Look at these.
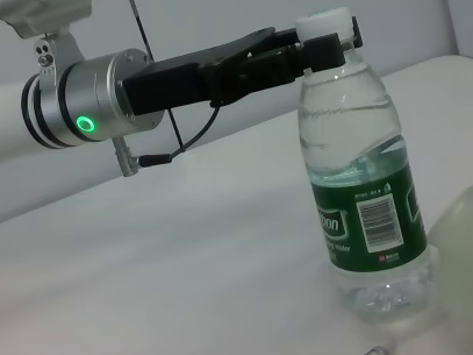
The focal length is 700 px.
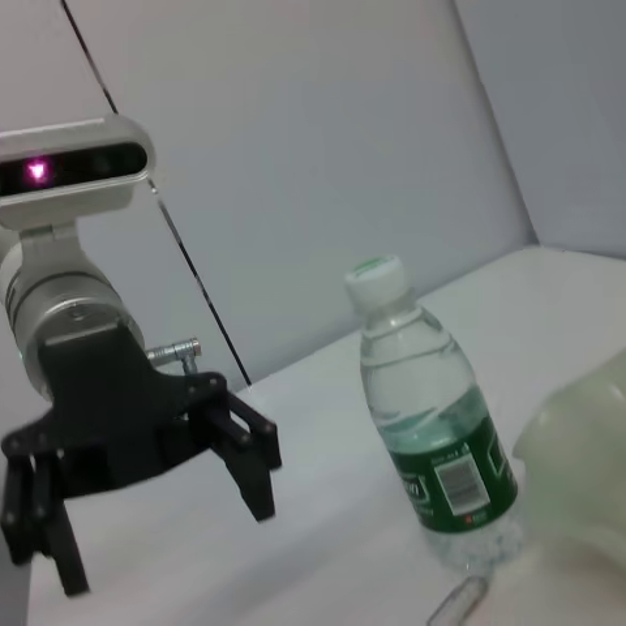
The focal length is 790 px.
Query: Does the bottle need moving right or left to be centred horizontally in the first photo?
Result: left
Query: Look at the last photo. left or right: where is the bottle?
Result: right
